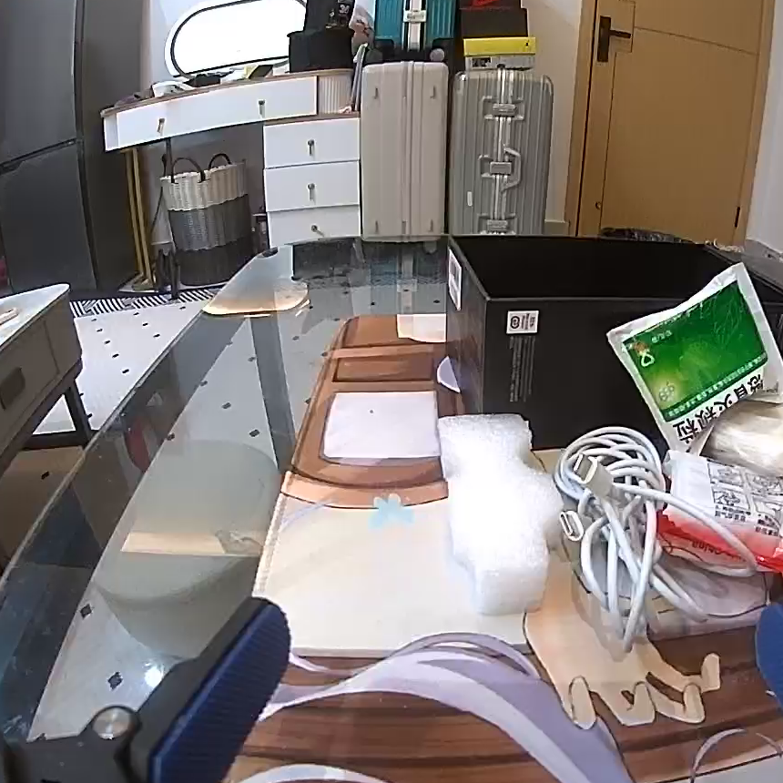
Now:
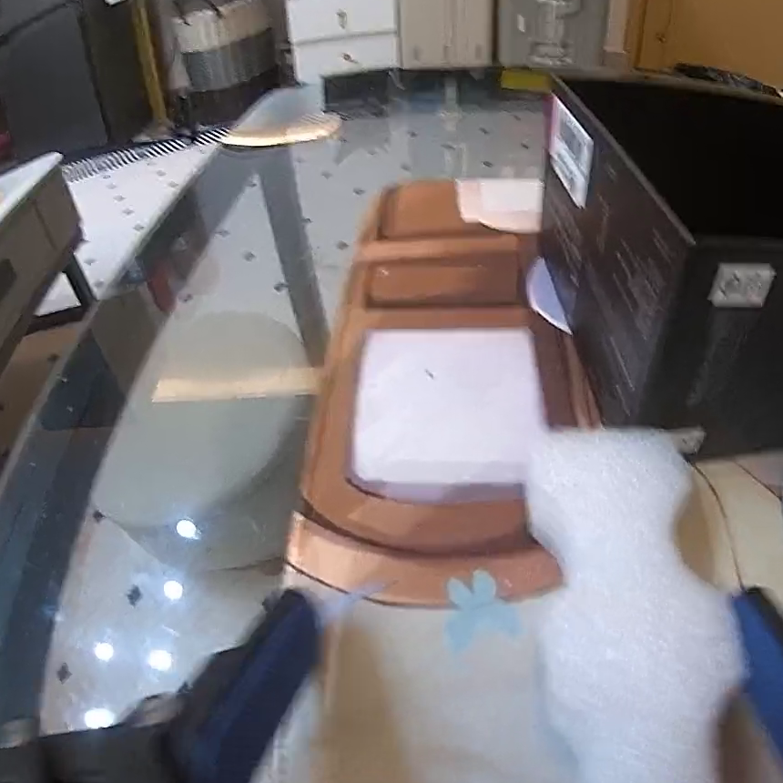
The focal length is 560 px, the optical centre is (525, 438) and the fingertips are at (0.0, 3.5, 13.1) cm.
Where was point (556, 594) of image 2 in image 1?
[437, 501]
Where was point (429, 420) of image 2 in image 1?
[369, 431]
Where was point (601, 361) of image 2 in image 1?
[470, 396]
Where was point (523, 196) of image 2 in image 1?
[439, 322]
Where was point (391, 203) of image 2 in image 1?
[351, 327]
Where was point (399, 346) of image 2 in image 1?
[353, 399]
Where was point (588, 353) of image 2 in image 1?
[466, 398]
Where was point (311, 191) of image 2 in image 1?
[286, 350]
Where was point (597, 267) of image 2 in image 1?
[466, 342]
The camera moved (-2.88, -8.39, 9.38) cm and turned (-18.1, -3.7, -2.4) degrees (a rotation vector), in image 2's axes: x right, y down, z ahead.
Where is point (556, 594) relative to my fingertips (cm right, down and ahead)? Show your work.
In image 1: (437, 501)
Lens distortion: small
Corrected for the turn = (437, 501) rotated by (18.1, 3.7, 2.4) degrees = (474, 319)
Parallax in y = 319 − 594 = -275 px
Pixels from centre = 319 − 438 = -119 px
Depth = (focal length × move down − pixels from centre × move ahead) / parallax = (560 × (-8.39) − (-119) × 9.38) / (-275) = (-4698.4 − (-1116.22)) / (-275) = -3582.18 / (-275) = 13.0 cm
Right of the camera = (x − centre x) × depth / focal length = (556 − 525) × 13.0 / 560 = 0.7 cm
Down from the camera = (y − centre y) × depth / focal length = (594 − 438) × 13.0 / 560 = 3.6 cm
From the fingertips = (right, down, depth) − fingertips = (0.7, 3.6, 13.0) − (0.0, 3.5, 13.1) = (0.7, 0.1, -0.1) cm
Would the fingertips close on that exact spot? yes
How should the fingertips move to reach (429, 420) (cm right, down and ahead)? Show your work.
In image 1: (369, 431)
Lens distortion: small
Corrected for the turn = (369, 431) rotated by (18.1, 3.7, 2.4) degrees = (404, 243)
Parallax in y = 243 − 420 = -177 px
Pixels from centre = 243 − 438 = -195 px
Depth = (focal length × move down − pixels from centre × move ahead) / parallax = (560 × (-8.39) − (-195) × 9.38) / (-177) = (-4698.4 − (-1829.1)) / (-177) = -2869.3 / (-177) = 16.2 cm
Right of the camera = (x − centre x) × depth / focal length = (429 − 525) × 16.2 / 560 = -2.8 cm
Down from the camera = (y − centre y) × depth / focal length = (420 − 438) × 16.2 / 560 = -0.5 cm
From the fingertips = (right, down, depth) − fingertips = (-2.8, -0.5, 16.2) − (0.0, 3.5, 13.1) = (-2.8, -4.0, 3.1) cm
Would the fingertips close on that exact spot? no
